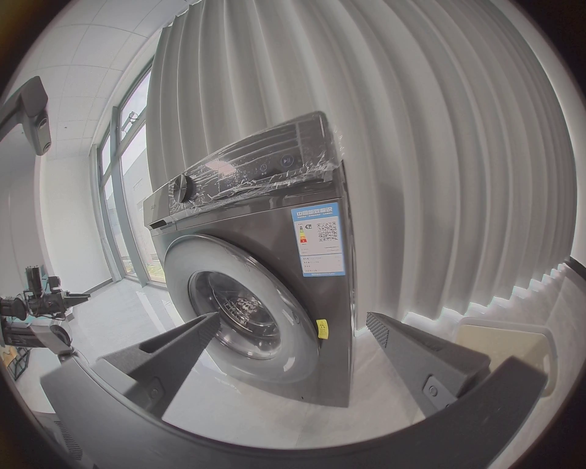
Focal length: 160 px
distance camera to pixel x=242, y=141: 22.5 cm
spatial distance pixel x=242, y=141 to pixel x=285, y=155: 8.7 cm
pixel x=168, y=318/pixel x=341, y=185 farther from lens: pixel x=168, y=318
